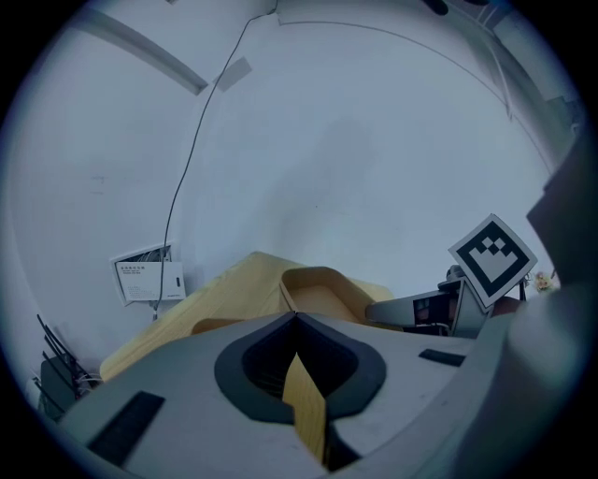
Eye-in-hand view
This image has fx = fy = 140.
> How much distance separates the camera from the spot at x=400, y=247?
Close to 19.5 in.
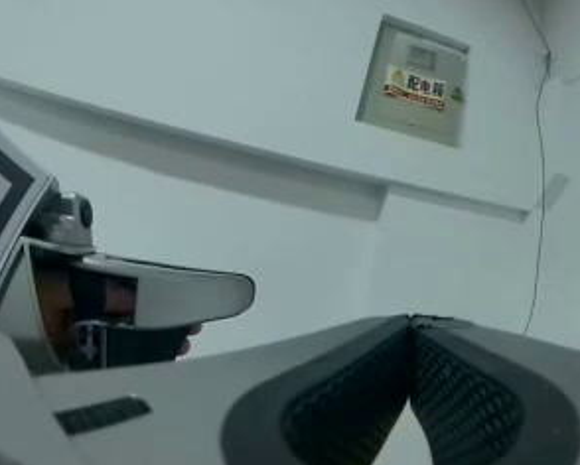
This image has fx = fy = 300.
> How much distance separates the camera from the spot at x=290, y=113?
Close to 40.6 in.
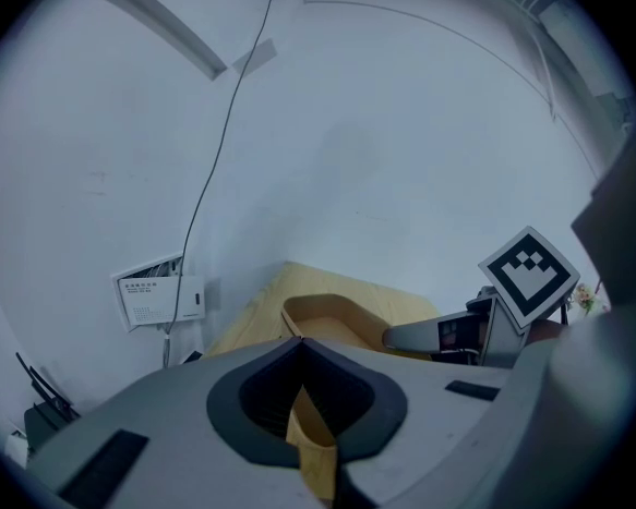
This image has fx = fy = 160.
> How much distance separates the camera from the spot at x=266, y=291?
Close to 15.9 in.
